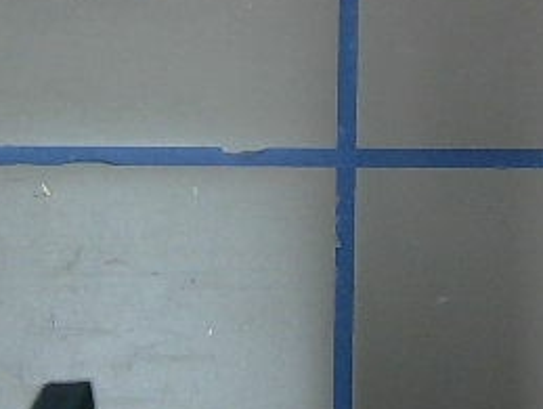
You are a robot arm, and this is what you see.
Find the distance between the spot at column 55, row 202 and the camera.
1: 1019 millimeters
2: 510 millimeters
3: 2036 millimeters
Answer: 2
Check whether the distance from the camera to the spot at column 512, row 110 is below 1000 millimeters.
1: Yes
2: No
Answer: 1
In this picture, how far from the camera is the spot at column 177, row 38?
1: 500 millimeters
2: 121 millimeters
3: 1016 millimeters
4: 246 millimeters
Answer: 1
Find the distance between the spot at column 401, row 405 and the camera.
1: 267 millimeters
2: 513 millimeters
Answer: 2
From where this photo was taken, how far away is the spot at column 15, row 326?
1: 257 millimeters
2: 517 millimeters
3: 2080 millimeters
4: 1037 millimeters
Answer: 2
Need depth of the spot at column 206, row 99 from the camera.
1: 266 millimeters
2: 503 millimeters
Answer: 2
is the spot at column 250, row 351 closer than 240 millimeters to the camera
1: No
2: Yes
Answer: 1
